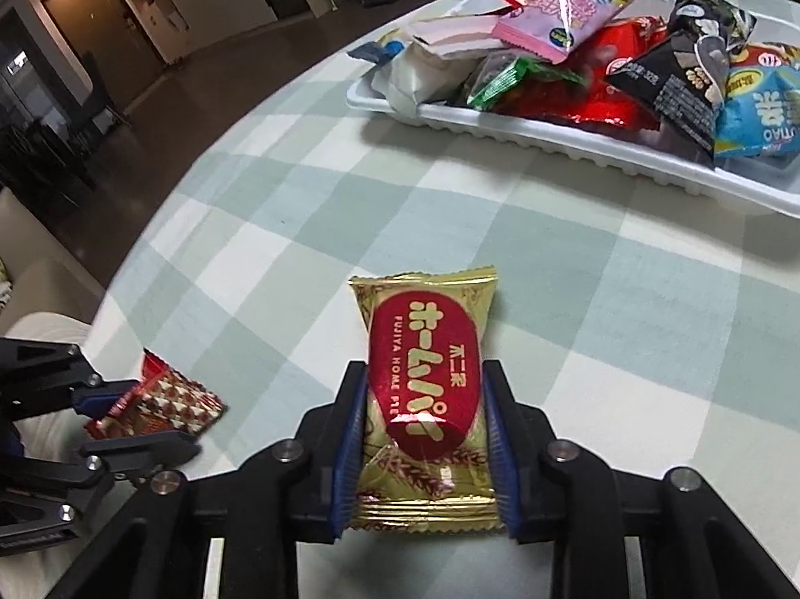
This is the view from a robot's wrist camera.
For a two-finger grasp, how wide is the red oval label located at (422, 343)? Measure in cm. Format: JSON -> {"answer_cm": 2.9}
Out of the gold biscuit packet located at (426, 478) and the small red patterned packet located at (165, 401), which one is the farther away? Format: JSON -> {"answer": "small red patterned packet"}
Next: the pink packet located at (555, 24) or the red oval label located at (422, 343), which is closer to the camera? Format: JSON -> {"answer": "red oval label"}
